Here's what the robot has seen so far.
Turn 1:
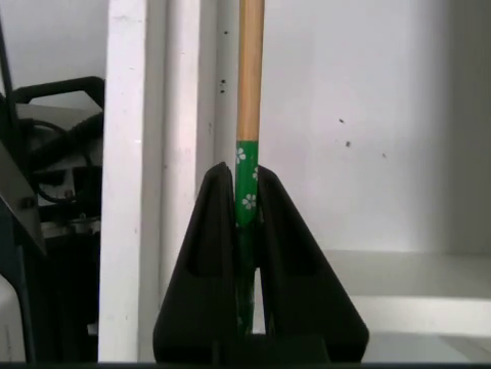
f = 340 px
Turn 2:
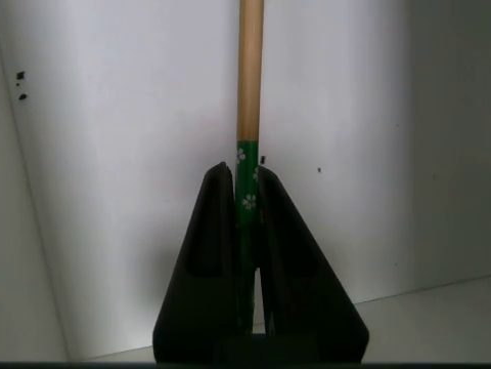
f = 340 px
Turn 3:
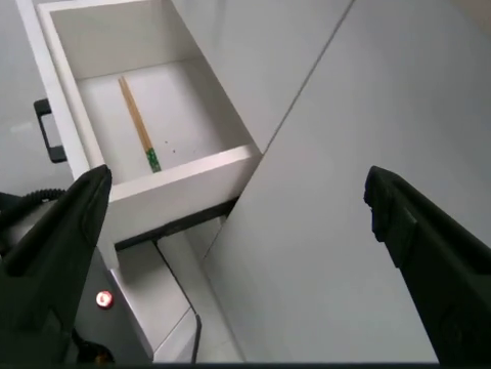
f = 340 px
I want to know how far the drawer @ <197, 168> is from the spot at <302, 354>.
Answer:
Approximately 26.5 centimetres.
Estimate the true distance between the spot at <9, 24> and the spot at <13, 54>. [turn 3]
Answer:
Approximately 13.0 centimetres.
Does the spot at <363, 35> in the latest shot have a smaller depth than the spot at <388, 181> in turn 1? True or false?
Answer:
True.
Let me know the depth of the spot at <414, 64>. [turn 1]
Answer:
Approximately 30.7 centimetres.
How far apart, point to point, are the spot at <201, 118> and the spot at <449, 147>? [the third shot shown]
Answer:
Approximately 44.7 centimetres.
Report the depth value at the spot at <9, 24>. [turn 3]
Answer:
Approximately 104.7 centimetres.
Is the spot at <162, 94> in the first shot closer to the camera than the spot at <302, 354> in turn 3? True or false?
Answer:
True.
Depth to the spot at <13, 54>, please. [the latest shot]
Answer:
Approximately 100.6 centimetres.
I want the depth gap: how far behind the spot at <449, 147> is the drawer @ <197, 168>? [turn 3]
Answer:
Approximately 19.8 centimetres.
